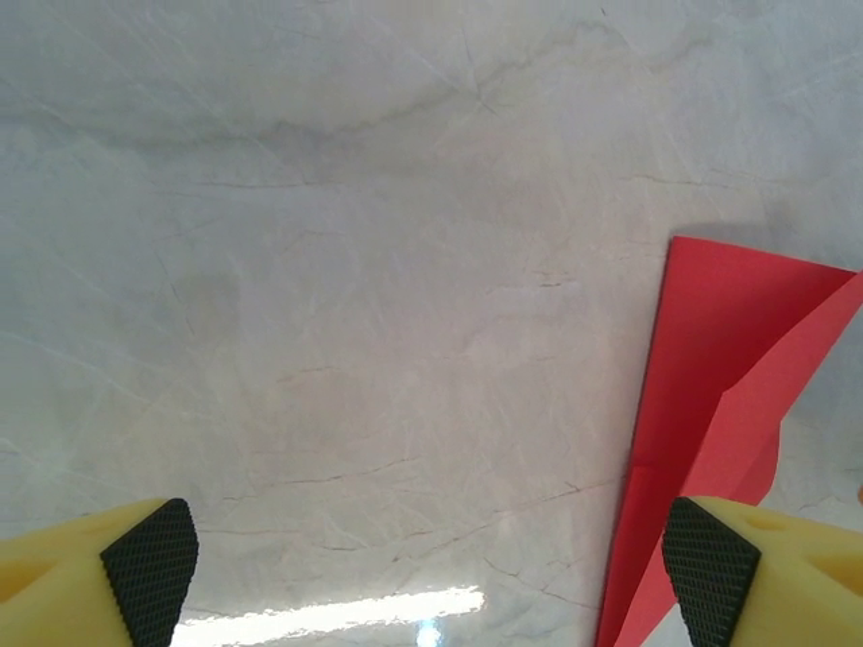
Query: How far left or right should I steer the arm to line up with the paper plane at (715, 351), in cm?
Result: 12.3 centimeters to the right
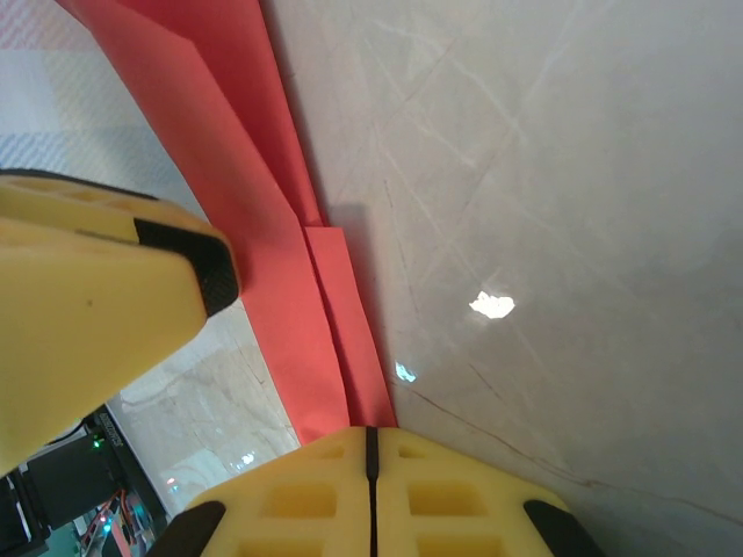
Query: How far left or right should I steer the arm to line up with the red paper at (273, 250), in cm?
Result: 2.1 centimeters to the left
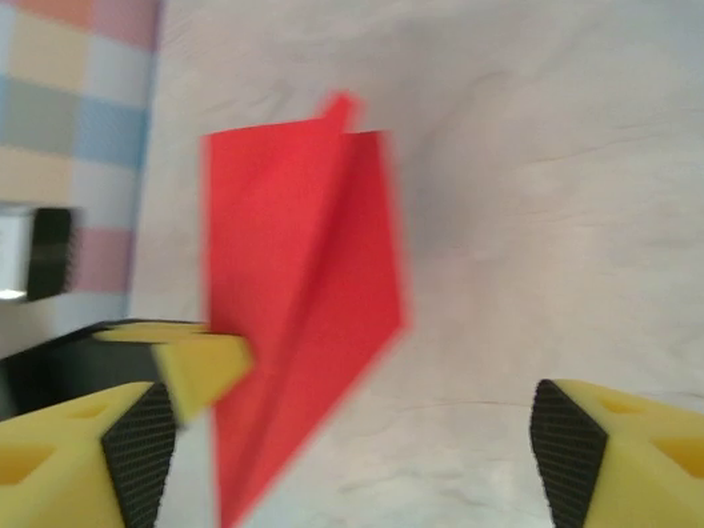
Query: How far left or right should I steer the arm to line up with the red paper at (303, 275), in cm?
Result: 2.0 centimeters to the left
